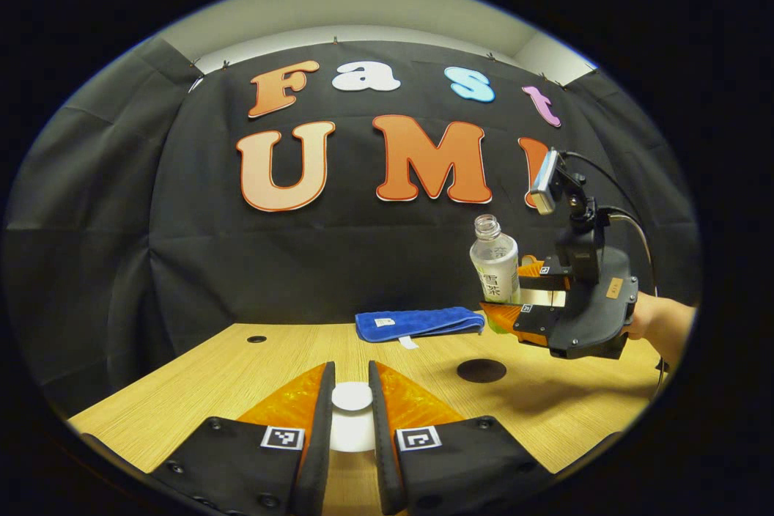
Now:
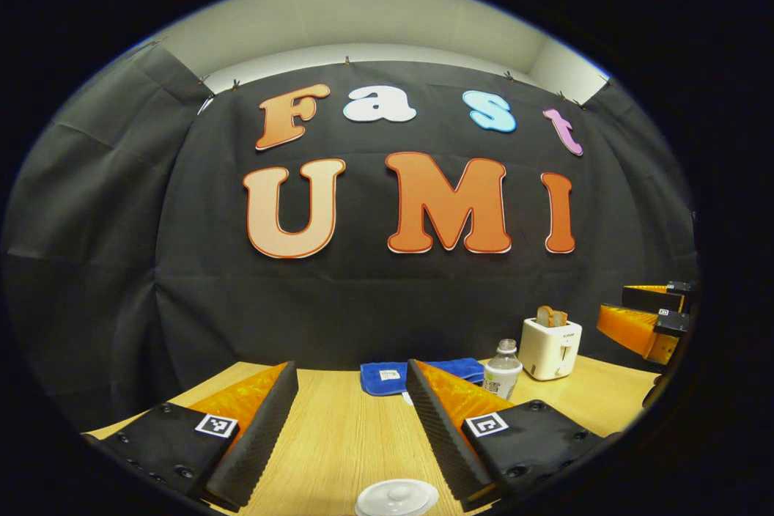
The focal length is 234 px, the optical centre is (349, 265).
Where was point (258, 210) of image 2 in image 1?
[251, 169]
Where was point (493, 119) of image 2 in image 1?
[473, 91]
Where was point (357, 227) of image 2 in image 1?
[347, 180]
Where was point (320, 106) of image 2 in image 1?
[310, 79]
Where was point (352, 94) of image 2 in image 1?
[340, 69]
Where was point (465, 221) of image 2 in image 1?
[448, 174]
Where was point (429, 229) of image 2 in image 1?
[415, 179]
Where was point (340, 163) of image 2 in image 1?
[330, 125]
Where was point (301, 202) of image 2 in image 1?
[294, 160]
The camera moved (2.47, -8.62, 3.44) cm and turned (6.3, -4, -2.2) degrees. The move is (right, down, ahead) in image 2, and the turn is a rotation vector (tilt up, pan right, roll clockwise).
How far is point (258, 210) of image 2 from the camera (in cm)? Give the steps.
Same point in image 1: (251, 169)
Lens distortion: too large to triangulate
Depth: about 61.6 cm
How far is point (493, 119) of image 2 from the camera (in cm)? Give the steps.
Same point in image 1: (473, 91)
Lens distortion: too large to triangulate
Depth: about 57.1 cm
